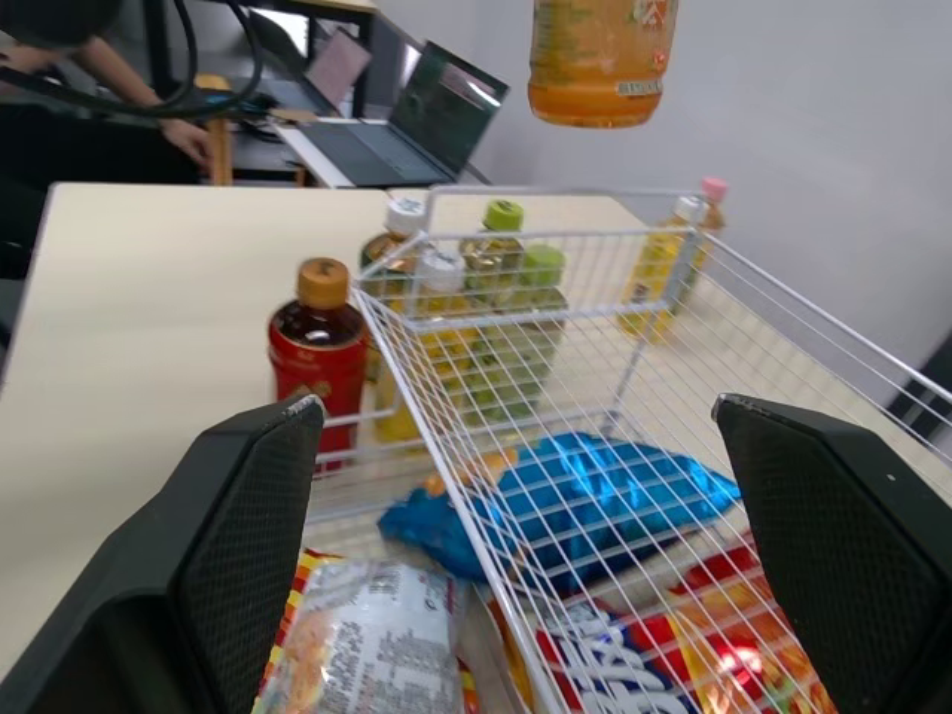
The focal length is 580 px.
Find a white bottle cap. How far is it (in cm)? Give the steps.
Position in the image: (405, 211)
Opposite edges: (401, 235), (409, 199)
Apparent size = √((409 - 401)² + (235 - 199)²) = 37 px
Actual size ≈ 2.9 cm
Distance from the camera = focal length · actual size / apparent size = 580 · 2.9 / 37 = 45.5 cm
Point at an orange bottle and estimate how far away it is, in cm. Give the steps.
Position in the image: (600, 51)
Opposite edges: (531, 63), (667, 63)
Apparent size = 667 - 531 = 136 px
Actual size ≈ 5.9 cm
Distance from the camera = focal length · actual size / apparent size = 580 · 5.9 / 136 = 25.2 cm
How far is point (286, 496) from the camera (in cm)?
8.3
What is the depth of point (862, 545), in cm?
6.5
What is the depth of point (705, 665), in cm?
24.5
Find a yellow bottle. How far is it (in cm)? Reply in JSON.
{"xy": [441, 271], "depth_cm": 36.6}
